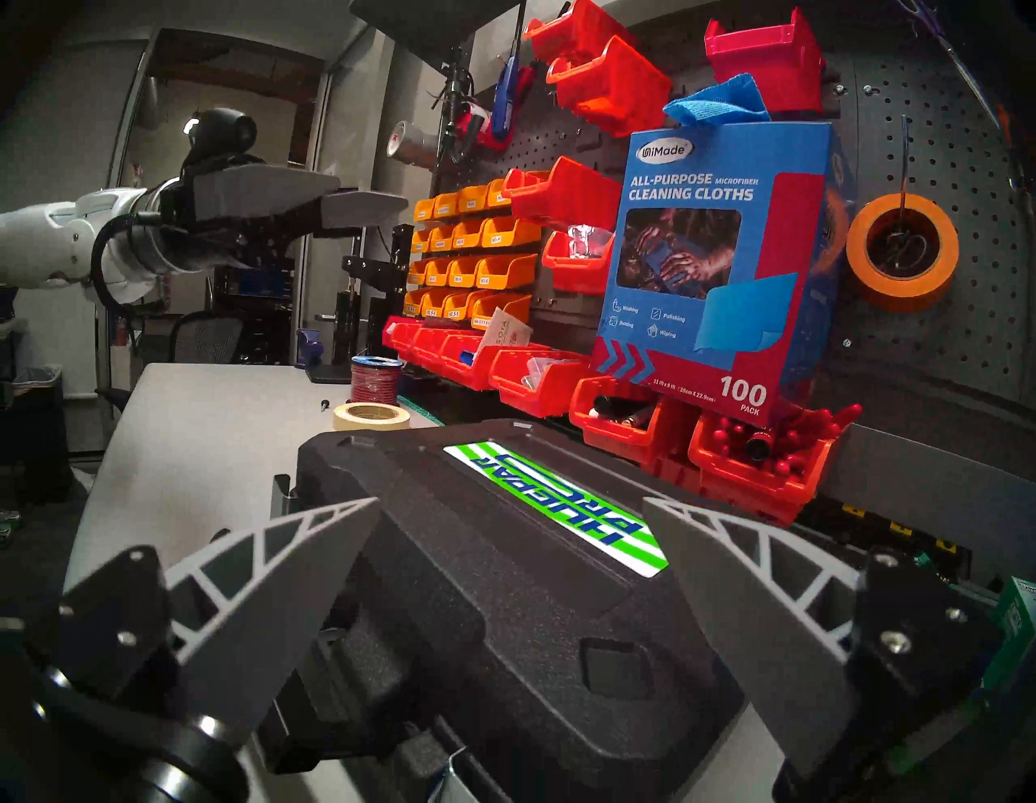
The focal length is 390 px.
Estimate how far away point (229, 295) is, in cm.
379.1
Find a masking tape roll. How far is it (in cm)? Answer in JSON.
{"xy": [357, 414], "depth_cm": 61.5}
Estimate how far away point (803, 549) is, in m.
0.07
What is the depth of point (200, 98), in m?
3.49
